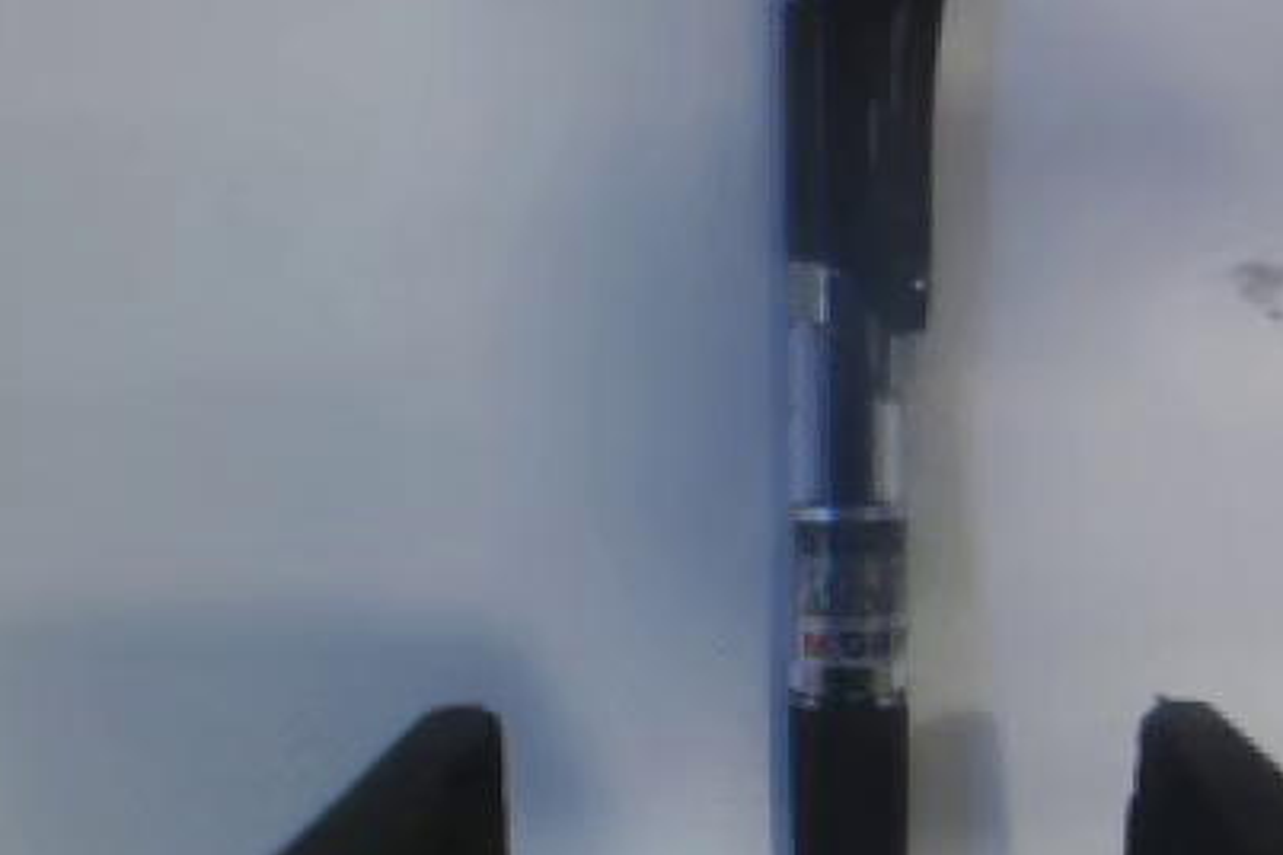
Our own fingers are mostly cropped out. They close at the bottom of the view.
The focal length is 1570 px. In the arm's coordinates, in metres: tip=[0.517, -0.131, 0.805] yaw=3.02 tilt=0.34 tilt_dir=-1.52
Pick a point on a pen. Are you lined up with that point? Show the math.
Pen: at (853, 556)
Where the gripper would land: (829, 748)
Gap right in the picture ≈ 0.002 m
Gap up in the picture ≈ 0.017 m
Picture right, in the arm's axes = (cos(yaw), sin(yaw)) = (cos(3.02), sin(3.02)) = (-0.993, 0.121)
Picture up, in the arm's axes = (-sin(yaw), cos(yaw)) = (-0.121, -0.993)
Move = gap right × picture right + gap up × picture up = 0.002 × (-0.993, 0.121) + 0.017 × (-0.121, -0.993) = (-0.004, -0.017) m
Target = tip + move = (0.517, -0.131) + (-0.004, -0.017) = (0.513, -0.148) m
Distance to move = √((-0.004)² + (-0.017)²) = 0.017 m
Lined up (within 0.02 m)? 0.017 < 0.02, so yes
